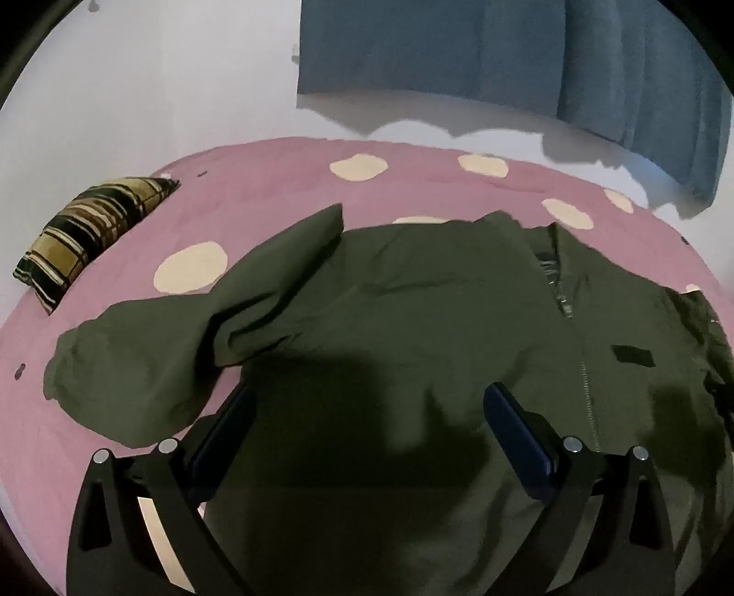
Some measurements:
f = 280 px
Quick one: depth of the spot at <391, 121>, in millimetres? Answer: It's roughly 662 millimetres from the lens.
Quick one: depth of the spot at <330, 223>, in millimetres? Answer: It's roughly 224 millimetres from the lens.
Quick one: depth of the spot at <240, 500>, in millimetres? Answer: It's roughly 121 millimetres from the lens.
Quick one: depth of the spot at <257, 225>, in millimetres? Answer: It's roughly 341 millimetres from the lens.
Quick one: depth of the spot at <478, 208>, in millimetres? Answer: It's roughly 371 millimetres from the lens.
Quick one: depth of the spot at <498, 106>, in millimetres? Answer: It's roughly 554 millimetres from the lens.
